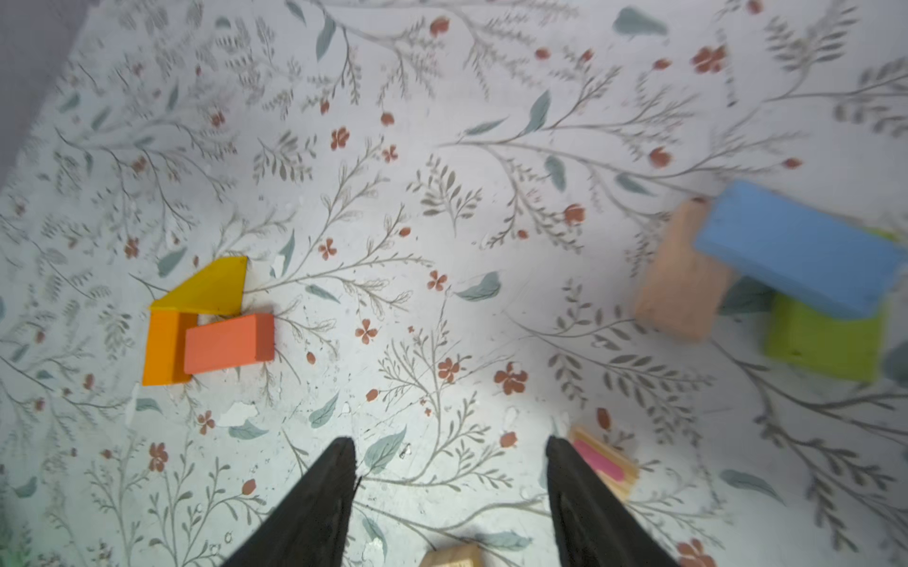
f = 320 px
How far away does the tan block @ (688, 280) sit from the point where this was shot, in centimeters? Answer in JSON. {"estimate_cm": 14.8}
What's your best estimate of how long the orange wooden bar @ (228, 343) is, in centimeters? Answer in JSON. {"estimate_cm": 6.2}
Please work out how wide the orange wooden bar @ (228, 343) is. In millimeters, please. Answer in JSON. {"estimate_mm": 30}
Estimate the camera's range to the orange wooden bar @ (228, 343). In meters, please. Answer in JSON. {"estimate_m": 0.210}
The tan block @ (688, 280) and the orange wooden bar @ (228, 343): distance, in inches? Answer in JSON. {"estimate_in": 10.6}
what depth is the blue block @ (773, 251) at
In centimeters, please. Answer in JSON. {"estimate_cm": 12.9}
